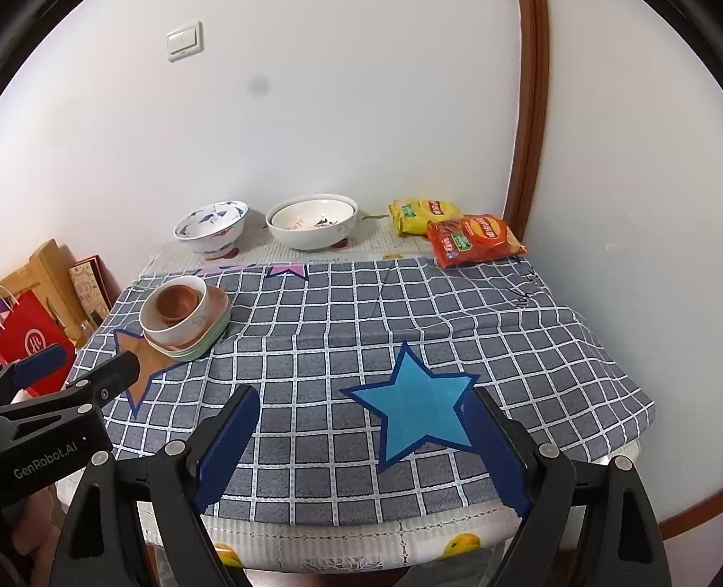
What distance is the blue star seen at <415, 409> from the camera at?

319 millimetres

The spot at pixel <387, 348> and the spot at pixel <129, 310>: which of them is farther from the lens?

the spot at pixel <129, 310>

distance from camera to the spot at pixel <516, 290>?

476 millimetres

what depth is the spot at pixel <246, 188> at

646 millimetres

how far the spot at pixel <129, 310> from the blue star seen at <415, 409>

566 millimetres

